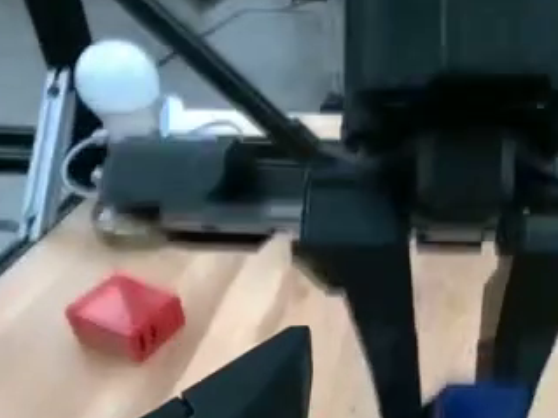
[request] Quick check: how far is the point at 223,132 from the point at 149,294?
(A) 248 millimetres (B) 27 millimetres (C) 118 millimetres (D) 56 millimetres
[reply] A
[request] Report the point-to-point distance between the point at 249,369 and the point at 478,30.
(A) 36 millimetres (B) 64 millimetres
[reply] B
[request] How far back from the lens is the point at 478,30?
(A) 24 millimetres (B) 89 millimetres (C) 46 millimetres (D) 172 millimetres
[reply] B
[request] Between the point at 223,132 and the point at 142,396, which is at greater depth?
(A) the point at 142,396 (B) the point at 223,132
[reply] B
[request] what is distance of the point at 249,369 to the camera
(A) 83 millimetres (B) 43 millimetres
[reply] A
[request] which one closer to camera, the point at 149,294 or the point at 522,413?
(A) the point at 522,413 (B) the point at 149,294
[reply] A
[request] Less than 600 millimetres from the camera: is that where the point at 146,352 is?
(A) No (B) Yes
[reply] B
